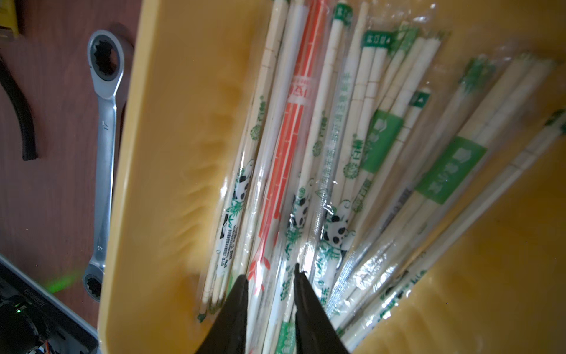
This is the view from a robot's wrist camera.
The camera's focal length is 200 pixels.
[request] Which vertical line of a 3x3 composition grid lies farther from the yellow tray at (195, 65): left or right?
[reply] right
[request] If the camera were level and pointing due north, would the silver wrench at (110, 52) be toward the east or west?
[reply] west
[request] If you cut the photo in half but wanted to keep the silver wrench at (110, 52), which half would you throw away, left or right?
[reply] right
